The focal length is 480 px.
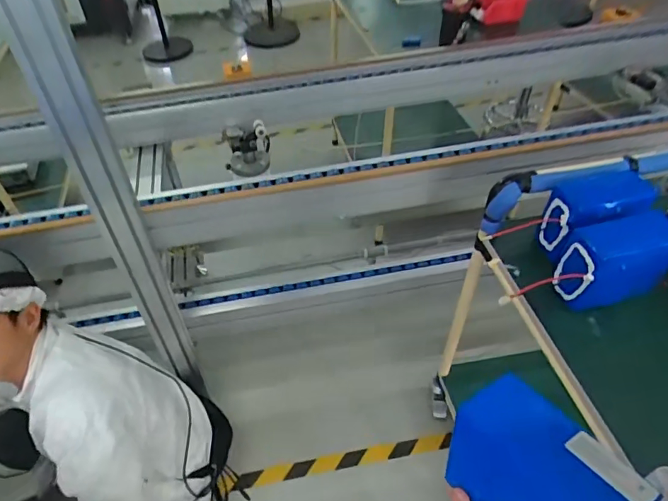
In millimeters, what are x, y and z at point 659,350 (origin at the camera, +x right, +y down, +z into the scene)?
(496, 154, 781)

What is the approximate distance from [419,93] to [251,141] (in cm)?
50.3

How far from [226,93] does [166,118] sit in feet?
0.58

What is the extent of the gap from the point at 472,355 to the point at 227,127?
102.8cm

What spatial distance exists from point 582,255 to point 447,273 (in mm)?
509

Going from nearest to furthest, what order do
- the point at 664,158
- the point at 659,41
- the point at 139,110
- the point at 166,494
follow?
the point at 664,158 → the point at 166,494 → the point at 139,110 → the point at 659,41

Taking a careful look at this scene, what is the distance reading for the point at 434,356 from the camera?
1.50m

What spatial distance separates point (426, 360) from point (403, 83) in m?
0.81

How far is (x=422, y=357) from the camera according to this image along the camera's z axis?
1.50m

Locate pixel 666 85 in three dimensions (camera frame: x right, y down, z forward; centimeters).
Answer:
(84.3, -42.1, 129.8)

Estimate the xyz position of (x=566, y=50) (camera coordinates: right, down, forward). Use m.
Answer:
(0.610, -0.529, 1.322)

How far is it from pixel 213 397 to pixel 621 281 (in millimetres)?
1069

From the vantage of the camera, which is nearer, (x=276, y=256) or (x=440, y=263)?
(x=440, y=263)

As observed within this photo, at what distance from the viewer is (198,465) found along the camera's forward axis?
43.96 inches

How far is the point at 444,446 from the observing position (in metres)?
1.37

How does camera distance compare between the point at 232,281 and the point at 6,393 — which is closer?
the point at 6,393

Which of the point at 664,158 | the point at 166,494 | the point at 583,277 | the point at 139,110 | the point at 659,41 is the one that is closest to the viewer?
the point at 583,277

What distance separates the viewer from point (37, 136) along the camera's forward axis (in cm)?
117.1

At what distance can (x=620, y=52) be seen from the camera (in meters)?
1.36

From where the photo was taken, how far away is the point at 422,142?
4.993ft

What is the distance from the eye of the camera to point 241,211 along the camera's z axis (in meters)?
0.97

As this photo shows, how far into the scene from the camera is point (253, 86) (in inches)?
49.59

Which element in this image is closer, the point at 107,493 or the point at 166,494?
the point at 107,493
